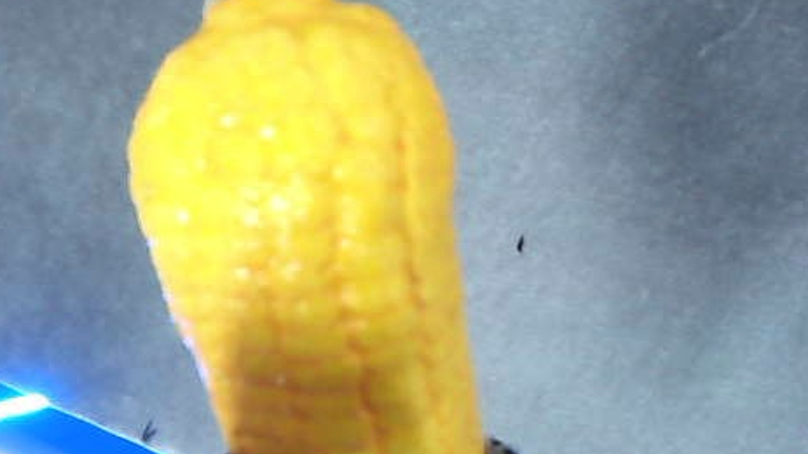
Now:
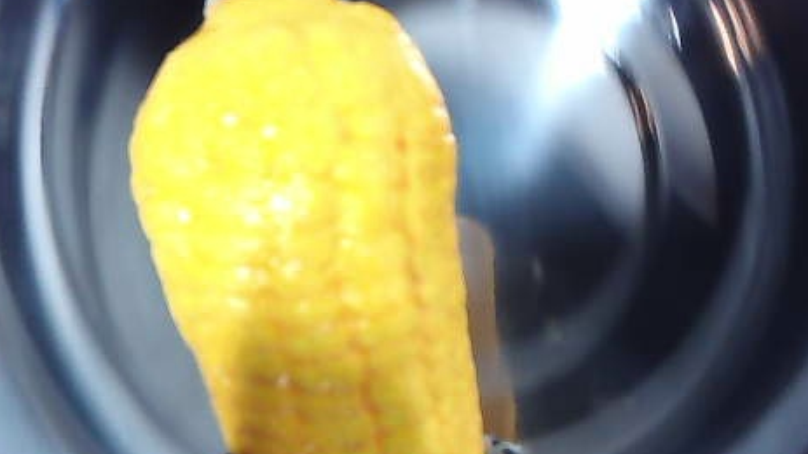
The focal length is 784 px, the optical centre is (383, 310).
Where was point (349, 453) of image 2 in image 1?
moved
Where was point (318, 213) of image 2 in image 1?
moved
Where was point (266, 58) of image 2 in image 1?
moved
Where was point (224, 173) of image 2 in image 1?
moved
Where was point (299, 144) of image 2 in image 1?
moved
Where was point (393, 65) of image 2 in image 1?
moved
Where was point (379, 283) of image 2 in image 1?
moved
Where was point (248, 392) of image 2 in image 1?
moved
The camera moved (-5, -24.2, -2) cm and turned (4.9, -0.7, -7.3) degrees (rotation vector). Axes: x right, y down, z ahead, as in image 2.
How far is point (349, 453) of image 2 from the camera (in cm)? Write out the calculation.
In image 1: it moved, so can't triangulate
Estimated depth: about 10.7 cm
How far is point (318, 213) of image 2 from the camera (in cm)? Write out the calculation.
In image 1: it moved, so can't triangulate
Estimated depth: about 9.6 cm
